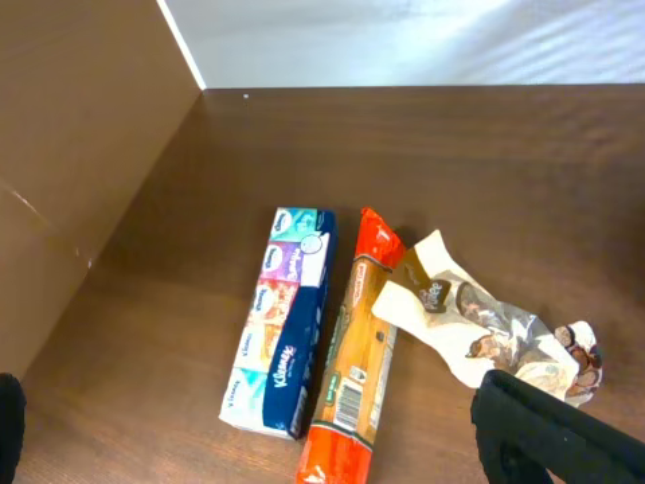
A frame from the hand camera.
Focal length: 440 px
Input: How far away from the fingertips is the beige snack packet near (x=485, y=335)? Roughly is fine. Answer in a sentence.
Output: From the fingertips, the distance to the beige snack packet near (x=485, y=335) comes to 15in.
Input: How far away from the fingertips is the orange pasta packet near (x=336, y=455)? Roughly is fine. Answer in a sentence.
Output: From the fingertips, the distance to the orange pasta packet near (x=336, y=455) comes to 13in.
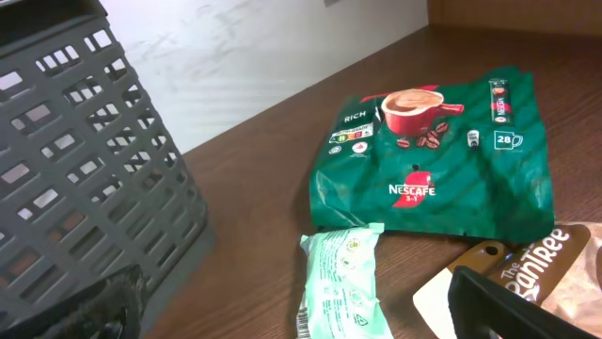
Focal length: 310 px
Input: How far away from the fingertips is the pale green packet? Roughly is fine. Answer in a sentence.
Output: From the fingertips, the distance to the pale green packet comes to 5in.
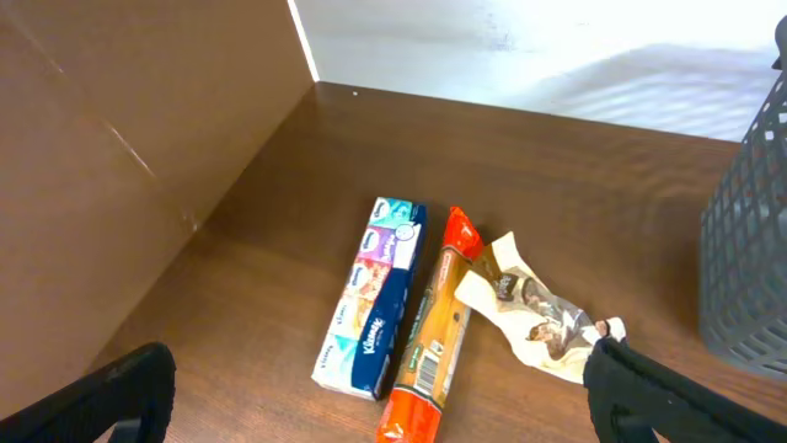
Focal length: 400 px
Input: How far away from the fingertips is the beige snack packet? Roughly is fine. Answer in a sentence.
Output: From the fingertips, the distance to the beige snack packet comes to 17in.
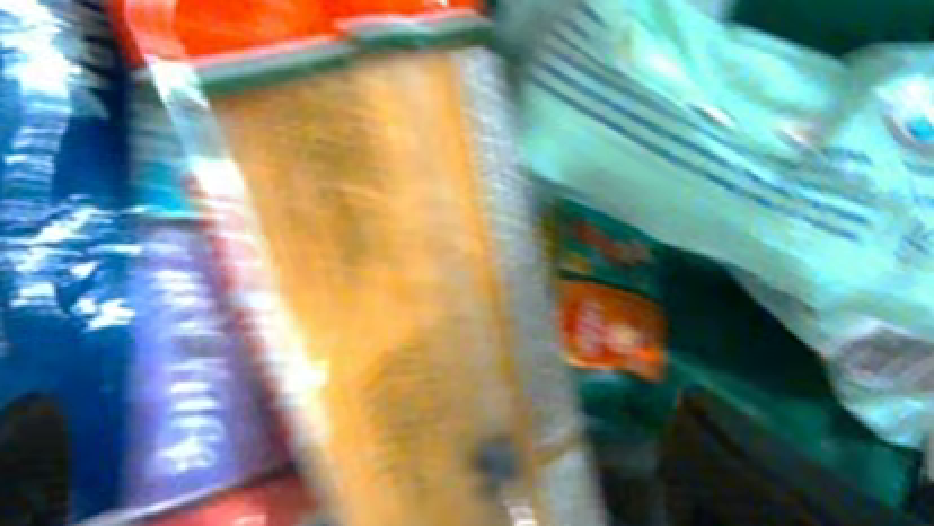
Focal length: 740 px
Input: How far away from the fingertips is the pale green packet? Roughly is fine. Answer in a sentence.
Output: From the fingertips, the distance to the pale green packet comes to 3in.
